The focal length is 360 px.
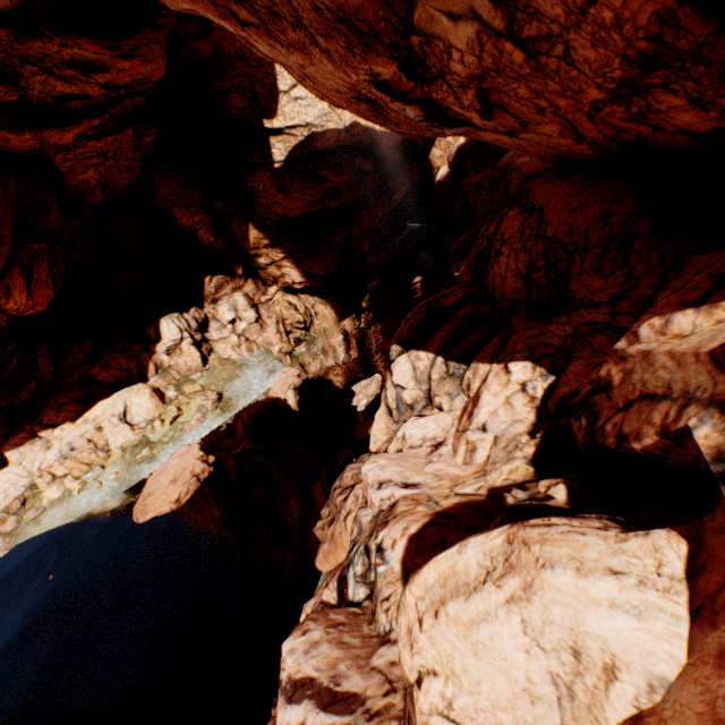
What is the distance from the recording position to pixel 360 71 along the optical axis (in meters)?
10.6

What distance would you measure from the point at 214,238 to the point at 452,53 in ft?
78.7

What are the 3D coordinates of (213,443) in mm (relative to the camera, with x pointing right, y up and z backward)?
(-9150, -4975, -22266)

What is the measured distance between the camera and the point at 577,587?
9.57 ft

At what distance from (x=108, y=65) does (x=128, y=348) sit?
54.3 ft

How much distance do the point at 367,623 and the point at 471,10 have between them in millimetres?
11803

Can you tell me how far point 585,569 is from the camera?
3.01m

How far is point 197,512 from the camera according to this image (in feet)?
57.0

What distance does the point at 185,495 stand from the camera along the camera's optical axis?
1842 centimetres

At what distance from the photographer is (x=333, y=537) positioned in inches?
500

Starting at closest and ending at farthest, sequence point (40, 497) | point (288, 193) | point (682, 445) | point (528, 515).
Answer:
point (682, 445) → point (528, 515) → point (40, 497) → point (288, 193)

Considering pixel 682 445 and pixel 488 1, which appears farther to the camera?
pixel 488 1

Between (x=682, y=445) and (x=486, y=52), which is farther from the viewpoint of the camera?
(x=486, y=52)

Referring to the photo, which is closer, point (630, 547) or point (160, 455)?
point (630, 547)

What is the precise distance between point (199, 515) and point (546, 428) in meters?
16.0

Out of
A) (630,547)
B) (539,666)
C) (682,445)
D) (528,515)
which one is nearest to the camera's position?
(539,666)

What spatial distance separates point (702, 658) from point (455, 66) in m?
11.0

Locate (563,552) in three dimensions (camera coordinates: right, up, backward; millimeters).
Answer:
(1784, -1684, -3217)

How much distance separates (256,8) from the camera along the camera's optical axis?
11.2 meters

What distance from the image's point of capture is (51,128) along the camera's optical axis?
56.2ft

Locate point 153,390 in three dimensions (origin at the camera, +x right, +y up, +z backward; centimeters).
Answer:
(-1423, -189, -2469)

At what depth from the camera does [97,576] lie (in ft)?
52.0

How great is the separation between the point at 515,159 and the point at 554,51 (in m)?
37.3
